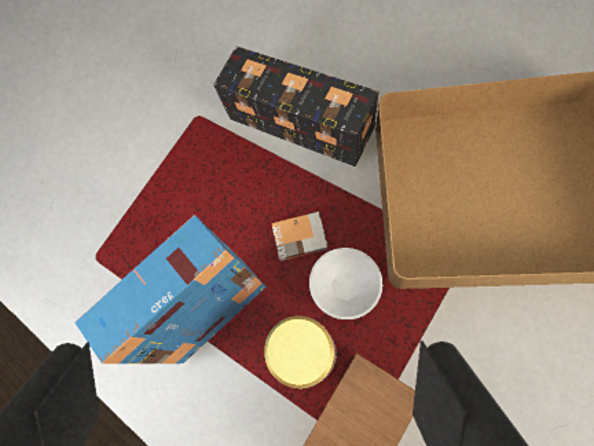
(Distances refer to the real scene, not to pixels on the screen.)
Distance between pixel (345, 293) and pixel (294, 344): 5.4 inches
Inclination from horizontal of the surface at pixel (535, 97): 90 deg
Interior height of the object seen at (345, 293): 1.0 inches
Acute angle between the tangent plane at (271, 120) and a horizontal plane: 90 deg
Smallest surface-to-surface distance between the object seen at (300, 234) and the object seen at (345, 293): 0.7 inches
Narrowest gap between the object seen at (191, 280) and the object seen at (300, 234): 1.5 inches
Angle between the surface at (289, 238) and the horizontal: 0 deg
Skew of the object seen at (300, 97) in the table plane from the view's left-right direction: 26 deg
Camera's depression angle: 71 deg
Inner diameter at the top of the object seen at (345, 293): 3.3 inches
